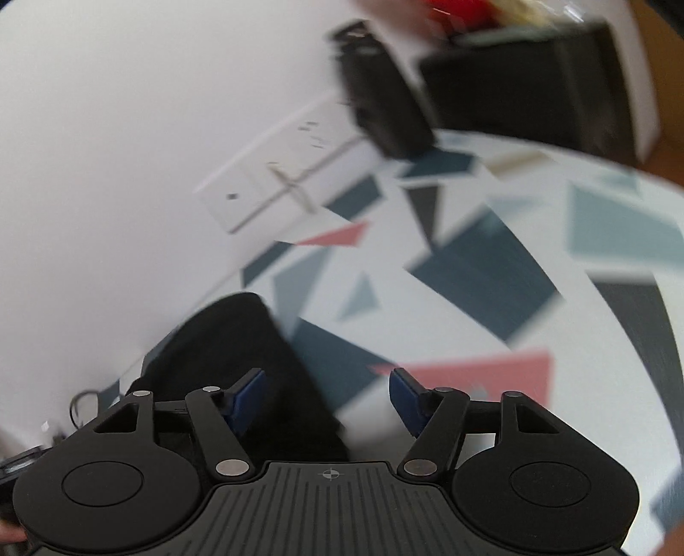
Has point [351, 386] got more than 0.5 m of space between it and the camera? Nope.
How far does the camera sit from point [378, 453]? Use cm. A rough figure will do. About 22 cm.
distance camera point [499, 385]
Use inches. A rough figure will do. About 8 in.
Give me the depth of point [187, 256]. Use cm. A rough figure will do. About 51 cm.
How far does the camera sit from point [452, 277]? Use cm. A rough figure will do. About 31 cm.
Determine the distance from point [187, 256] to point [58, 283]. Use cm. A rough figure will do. About 27 cm.
